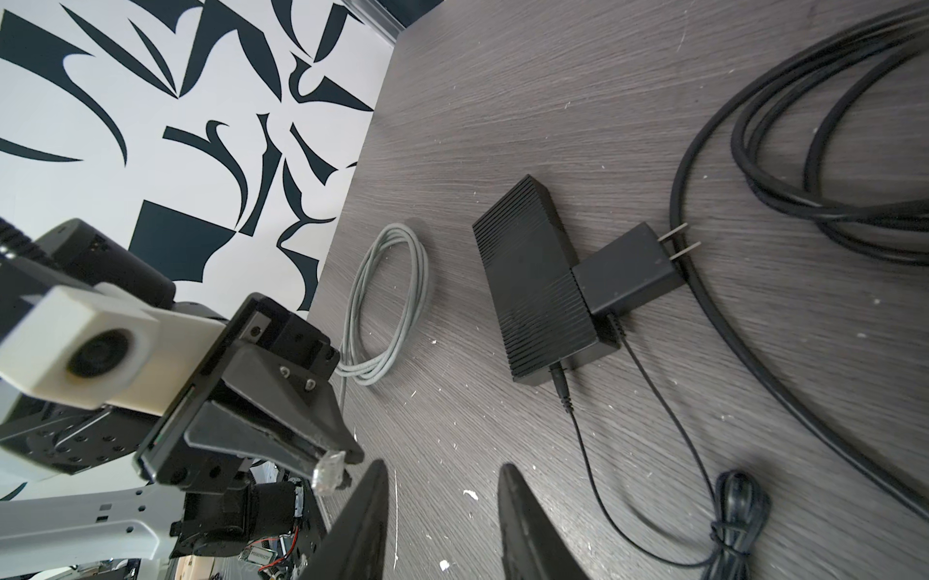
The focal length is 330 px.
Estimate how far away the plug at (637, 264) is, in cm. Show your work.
True size ≈ 3.9 cm
Edge pixels: (623, 235), (655, 298)
Size in the image = √((655 − 623)² + (298 − 235)²) = 71 px
Distance = focal length × true size ÷ size in the image = 330 × 3.9 ÷ 71 = 18.1 cm
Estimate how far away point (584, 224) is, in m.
0.245
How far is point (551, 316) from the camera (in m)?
0.217
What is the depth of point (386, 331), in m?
0.418
